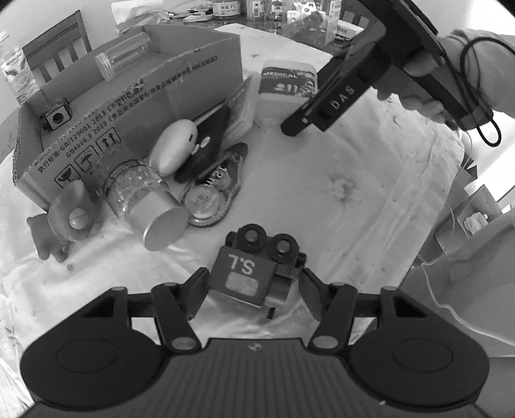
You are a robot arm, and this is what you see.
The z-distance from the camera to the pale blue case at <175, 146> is seven inches.
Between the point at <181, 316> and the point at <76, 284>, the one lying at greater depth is the point at <76, 284>.
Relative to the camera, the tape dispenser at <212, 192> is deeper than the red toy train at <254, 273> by two inches.
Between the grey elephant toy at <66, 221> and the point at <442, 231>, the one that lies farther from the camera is the point at <442, 231>.
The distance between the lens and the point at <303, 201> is eight inches.
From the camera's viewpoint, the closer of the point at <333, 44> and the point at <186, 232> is the point at <186, 232>.
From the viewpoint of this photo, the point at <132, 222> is six inches away.
